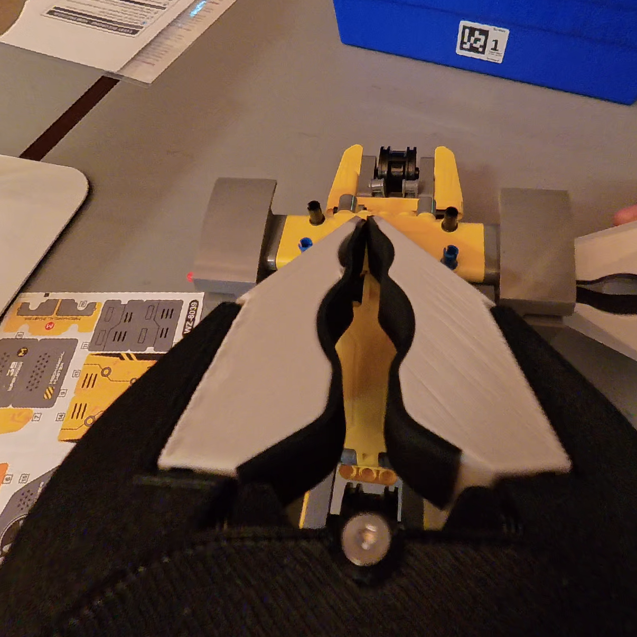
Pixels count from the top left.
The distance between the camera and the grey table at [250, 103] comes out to 36 cm.
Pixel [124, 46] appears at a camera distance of 42 cm.
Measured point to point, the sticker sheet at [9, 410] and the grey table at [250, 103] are 28 cm apart.
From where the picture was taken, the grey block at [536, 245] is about 13 cm away.
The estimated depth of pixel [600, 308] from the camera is 15 cm.
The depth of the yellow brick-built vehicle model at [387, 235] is 12 cm.
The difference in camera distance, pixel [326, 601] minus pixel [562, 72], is -25 cm.
